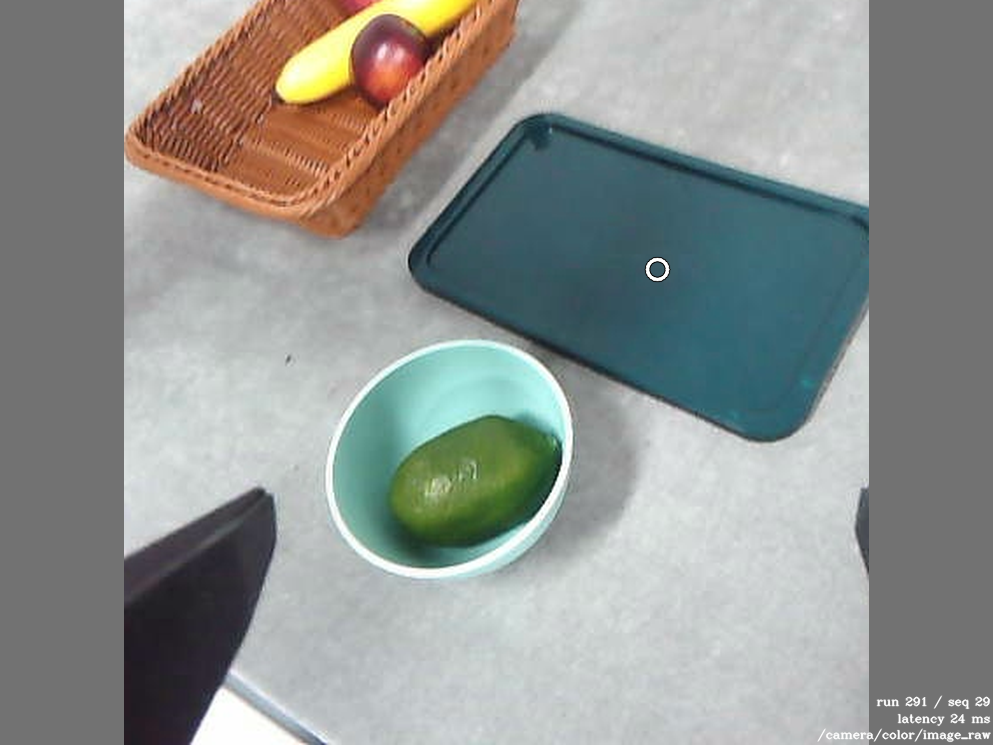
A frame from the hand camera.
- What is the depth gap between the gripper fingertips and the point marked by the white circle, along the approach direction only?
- I'd say 34.7 centimeters.
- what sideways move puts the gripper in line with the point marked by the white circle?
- 5.5 centimeters to the right, approximately.
